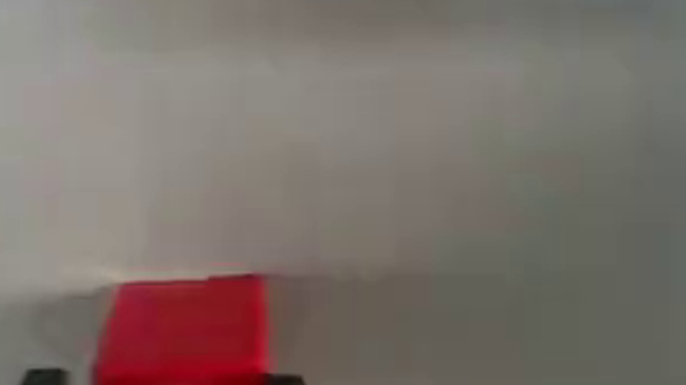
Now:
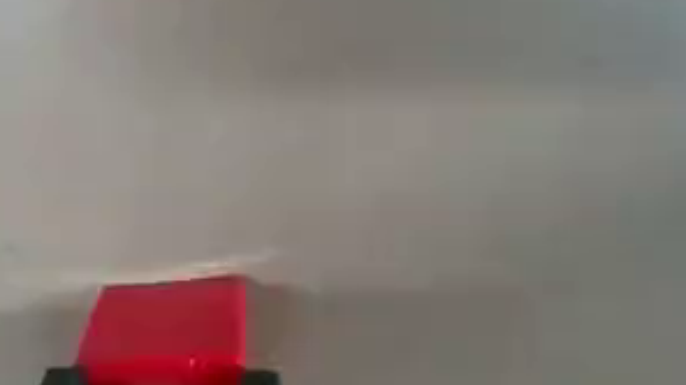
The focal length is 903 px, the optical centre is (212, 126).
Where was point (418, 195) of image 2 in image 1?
out of view
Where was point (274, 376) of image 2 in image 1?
on the gripper
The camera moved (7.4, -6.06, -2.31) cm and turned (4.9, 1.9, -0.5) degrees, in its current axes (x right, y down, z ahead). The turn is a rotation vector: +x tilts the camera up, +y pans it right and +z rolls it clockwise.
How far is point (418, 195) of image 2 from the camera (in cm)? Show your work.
In image 1: out of view, so can't triangulate
Depth ≈ 19.2 cm
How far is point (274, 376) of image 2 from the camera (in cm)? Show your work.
In image 1: it moves with the camera, so can't triangulate
Depth ≈ 14.2 cm
